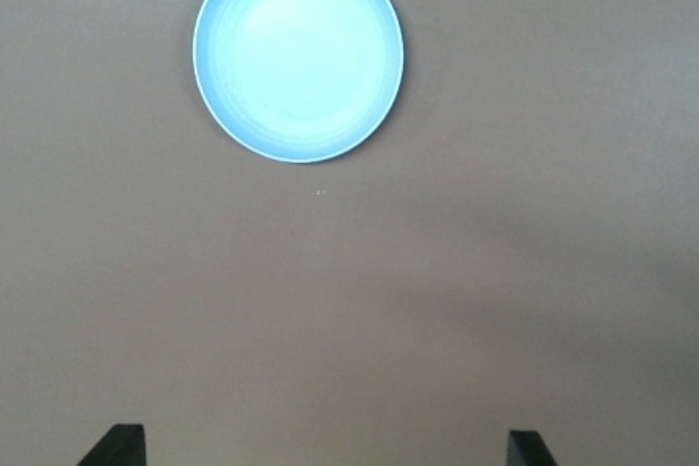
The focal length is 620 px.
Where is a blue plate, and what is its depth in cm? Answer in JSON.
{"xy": [299, 37], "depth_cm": 59.3}
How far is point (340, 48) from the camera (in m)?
0.594
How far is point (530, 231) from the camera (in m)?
0.638
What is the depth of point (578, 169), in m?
0.620
